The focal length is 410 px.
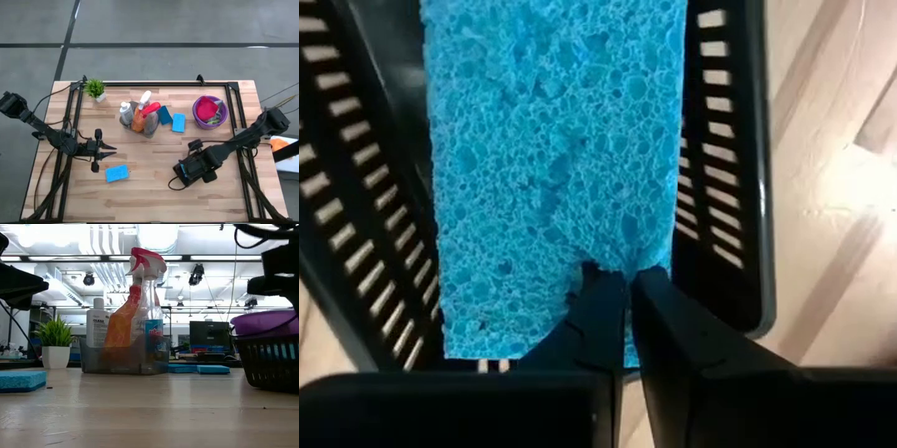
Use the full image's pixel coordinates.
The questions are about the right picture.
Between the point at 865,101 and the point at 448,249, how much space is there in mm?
176

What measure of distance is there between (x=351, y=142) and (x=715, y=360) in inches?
4.70

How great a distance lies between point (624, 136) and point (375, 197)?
0.084 metres

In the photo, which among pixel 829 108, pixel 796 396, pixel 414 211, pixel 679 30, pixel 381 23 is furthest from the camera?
pixel 829 108

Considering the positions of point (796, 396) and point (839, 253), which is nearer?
point (796, 396)

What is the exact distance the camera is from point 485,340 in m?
0.110

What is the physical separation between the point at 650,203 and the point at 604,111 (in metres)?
0.025

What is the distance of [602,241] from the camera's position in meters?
0.104

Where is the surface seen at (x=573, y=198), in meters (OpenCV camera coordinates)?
(-0.006, -0.006, 0.101)

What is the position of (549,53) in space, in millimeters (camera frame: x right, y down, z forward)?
(-11, -39, 93)

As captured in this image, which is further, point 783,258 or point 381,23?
point 783,258

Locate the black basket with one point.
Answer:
(729, 187)

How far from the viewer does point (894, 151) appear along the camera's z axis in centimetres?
18.3

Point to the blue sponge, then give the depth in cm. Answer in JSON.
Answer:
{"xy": [554, 162], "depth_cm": 9.9}

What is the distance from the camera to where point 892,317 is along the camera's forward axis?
22.8cm

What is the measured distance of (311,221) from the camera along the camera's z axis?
0.104 meters

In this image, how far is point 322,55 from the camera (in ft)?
0.375

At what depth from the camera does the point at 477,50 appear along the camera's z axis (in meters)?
0.093

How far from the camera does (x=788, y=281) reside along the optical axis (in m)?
0.203
